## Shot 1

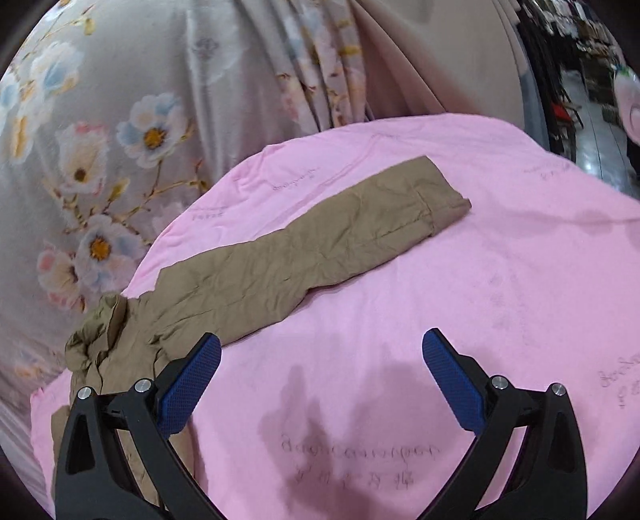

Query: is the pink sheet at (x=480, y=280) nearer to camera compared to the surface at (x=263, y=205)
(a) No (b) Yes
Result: (b) Yes
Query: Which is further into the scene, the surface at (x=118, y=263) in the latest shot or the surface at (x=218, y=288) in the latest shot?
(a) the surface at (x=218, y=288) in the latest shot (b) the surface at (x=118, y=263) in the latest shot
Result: (b) the surface at (x=118, y=263) in the latest shot
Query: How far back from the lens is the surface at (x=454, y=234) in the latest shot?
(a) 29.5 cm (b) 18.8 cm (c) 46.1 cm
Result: (b) 18.8 cm
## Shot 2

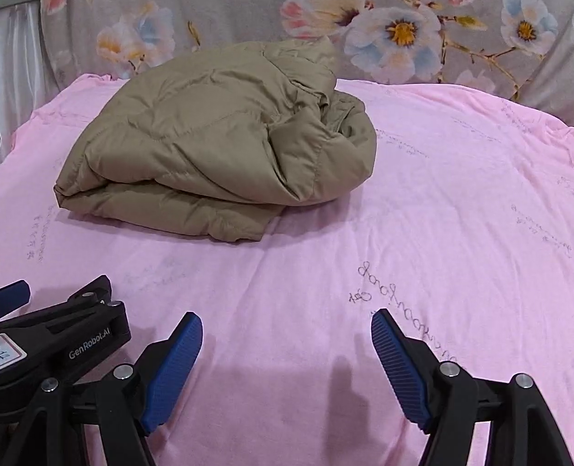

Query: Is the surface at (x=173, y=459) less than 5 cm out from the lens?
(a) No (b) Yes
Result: (a) No
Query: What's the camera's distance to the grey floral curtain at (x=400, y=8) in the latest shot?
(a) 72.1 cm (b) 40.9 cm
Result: (b) 40.9 cm
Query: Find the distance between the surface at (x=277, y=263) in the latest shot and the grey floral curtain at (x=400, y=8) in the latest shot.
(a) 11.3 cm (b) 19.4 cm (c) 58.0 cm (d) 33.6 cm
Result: (c) 58.0 cm
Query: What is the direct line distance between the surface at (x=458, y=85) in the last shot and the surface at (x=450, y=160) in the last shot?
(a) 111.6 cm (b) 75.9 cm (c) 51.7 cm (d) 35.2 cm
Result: (d) 35.2 cm
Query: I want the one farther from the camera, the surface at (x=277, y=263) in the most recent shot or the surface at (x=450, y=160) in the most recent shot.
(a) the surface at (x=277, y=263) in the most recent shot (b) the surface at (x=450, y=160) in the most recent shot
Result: (b) the surface at (x=450, y=160) in the most recent shot
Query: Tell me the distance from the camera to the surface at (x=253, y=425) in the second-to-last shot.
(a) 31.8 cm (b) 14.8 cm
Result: (b) 14.8 cm
